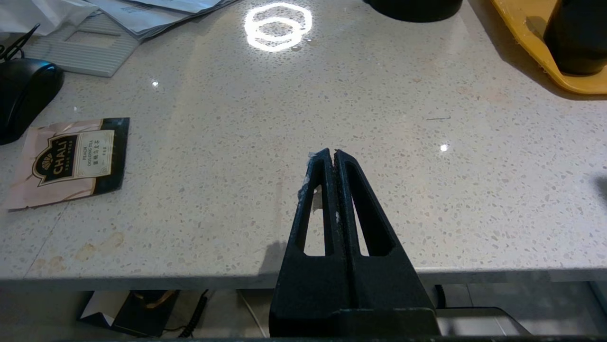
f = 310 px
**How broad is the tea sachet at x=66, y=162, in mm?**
approximately 94 millimeters

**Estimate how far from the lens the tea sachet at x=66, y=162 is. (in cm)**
approximately 28.5 centimeters

